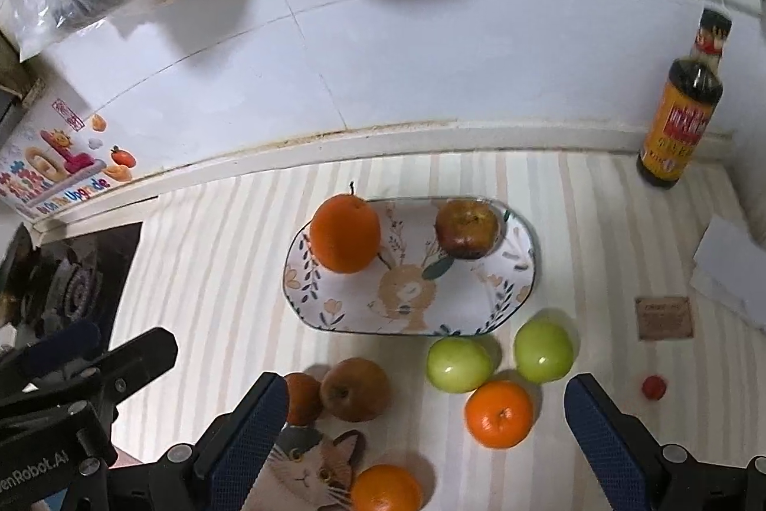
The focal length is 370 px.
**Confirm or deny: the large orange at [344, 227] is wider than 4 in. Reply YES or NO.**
NO

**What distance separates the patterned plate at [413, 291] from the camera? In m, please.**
0.387 m

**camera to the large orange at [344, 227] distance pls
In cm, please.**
35.4 cm

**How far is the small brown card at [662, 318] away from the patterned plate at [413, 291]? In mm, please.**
275 mm

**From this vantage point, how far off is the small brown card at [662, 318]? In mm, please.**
334 mm

